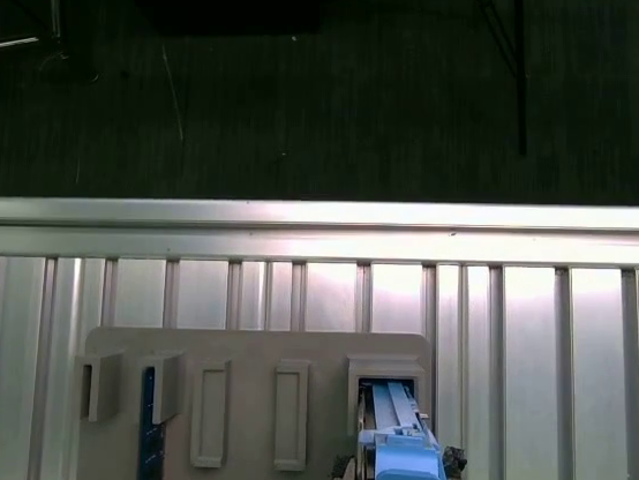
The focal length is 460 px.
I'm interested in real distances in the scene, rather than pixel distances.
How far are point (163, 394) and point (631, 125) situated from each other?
3.787 ft

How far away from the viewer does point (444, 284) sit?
0.269 m

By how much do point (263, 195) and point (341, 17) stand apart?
452 millimetres

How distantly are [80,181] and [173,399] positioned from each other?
0.980 m

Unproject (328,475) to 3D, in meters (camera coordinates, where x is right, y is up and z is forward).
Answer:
(0.005, -0.134, 0.255)

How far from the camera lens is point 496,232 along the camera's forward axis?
0.884 ft

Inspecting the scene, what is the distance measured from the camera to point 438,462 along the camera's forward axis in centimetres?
11.2

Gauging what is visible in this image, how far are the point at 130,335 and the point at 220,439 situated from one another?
0.261ft

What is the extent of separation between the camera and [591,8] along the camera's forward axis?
1036 mm

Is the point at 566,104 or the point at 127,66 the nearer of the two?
the point at 566,104

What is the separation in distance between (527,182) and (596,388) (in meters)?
0.835

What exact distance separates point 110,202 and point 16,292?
0.080 meters

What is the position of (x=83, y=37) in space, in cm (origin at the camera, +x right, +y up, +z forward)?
(-55.9, 48.0, 110.8)

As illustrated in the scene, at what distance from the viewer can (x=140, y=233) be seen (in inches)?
10.97

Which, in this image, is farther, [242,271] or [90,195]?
[90,195]

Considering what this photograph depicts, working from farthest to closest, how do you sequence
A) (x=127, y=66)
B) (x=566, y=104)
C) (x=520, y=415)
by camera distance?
(x=127, y=66) → (x=566, y=104) → (x=520, y=415)

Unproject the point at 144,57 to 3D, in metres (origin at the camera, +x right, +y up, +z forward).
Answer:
(-0.410, 0.430, 1.095)

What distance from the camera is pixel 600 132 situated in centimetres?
101.0

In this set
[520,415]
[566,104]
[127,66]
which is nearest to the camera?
[520,415]

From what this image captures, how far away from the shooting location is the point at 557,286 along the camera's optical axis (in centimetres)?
26.6

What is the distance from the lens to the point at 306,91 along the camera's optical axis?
105.9 cm

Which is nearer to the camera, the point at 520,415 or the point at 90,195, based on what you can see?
the point at 520,415

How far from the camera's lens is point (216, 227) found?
27.7 centimetres
